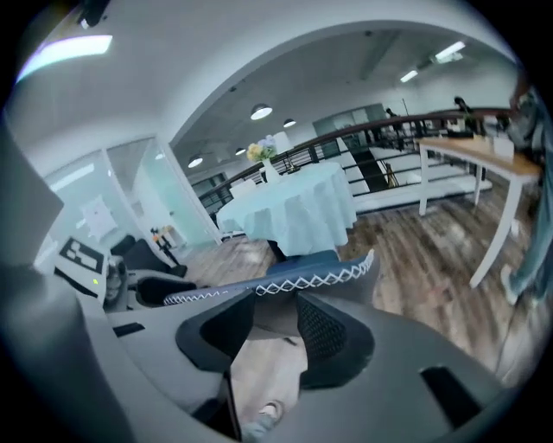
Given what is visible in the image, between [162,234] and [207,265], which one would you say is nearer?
[207,265]

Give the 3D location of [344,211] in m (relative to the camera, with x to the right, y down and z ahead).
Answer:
(0.385, -0.083, 0.686)

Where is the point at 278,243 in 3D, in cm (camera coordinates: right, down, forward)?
(1.2, 8.7, 65.1)

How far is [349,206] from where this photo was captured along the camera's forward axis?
0.72m

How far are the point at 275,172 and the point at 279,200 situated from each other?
18.00 inches

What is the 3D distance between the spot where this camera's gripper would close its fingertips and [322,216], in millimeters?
576

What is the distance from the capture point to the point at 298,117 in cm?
446.4

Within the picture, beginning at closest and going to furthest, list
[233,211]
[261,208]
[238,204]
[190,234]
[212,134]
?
[261,208], [233,211], [238,204], [190,234], [212,134]

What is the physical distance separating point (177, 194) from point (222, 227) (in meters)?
1.99

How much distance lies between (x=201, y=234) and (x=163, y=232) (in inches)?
56.20

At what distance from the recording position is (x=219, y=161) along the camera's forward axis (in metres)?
4.53

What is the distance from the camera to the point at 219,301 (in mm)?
73

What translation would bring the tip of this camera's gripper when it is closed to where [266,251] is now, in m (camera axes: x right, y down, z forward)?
(-0.115, 0.264, 1.518)

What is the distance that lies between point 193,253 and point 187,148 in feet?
11.98

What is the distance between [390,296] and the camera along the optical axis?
1.994 ft

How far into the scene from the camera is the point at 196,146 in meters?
3.85

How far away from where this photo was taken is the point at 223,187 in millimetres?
1986

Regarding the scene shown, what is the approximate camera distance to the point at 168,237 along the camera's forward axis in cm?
308.0

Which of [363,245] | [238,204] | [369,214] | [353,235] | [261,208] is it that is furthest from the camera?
[369,214]

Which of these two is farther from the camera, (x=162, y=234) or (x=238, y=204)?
(x=162, y=234)

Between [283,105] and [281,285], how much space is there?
6281mm

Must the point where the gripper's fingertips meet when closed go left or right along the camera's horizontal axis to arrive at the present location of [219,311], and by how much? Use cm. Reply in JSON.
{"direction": "left", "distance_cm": 2.6}

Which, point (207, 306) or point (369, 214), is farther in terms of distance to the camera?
point (369, 214)

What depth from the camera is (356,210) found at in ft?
4.77

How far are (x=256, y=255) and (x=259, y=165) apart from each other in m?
1.19

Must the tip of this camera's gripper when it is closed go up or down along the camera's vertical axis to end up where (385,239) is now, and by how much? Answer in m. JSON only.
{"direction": "down", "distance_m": 0.065}

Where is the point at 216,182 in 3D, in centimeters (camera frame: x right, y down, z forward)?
(-280.9, -203.2, 565.1)
